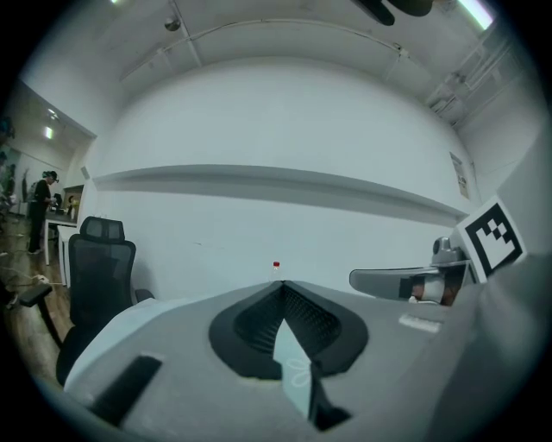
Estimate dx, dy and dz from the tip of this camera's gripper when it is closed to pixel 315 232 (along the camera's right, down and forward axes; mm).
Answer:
(230, 27, 701)

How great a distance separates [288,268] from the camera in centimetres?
78.7

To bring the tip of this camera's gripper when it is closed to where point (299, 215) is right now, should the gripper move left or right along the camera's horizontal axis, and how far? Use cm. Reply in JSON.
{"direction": "right", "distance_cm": 13.1}

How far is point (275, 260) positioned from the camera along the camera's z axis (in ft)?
2.612

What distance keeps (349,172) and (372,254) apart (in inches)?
22.84

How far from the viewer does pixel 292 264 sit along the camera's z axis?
79.0 cm

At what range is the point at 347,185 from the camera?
788mm

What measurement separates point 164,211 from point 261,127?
984mm

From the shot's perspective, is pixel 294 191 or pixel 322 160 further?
pixel 294 191

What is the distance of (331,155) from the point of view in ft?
2.285

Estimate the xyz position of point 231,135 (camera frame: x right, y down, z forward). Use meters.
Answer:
(-0.303, -0.550, 0.739)

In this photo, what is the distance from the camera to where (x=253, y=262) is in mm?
798

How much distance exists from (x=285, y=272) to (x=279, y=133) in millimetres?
874

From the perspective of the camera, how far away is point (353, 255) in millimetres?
785

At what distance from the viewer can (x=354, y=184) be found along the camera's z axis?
755mm

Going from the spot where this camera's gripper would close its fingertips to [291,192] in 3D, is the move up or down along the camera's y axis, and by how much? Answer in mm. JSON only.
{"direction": "up", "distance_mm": 239}

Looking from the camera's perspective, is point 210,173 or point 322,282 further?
point 210,173

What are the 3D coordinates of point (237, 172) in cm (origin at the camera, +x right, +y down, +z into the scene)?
(-26.5, -31.5, 80.7)

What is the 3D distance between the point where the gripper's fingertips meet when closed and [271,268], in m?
0.727

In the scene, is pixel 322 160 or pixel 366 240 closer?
pixel 322 160

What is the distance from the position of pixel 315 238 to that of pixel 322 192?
310mm

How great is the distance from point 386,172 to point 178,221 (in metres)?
1.507

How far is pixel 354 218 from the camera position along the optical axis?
0.815 m

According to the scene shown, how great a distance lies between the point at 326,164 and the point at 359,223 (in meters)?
0.456

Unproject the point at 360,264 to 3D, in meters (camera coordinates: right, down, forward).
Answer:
(0.564, 0.304, 0.775)
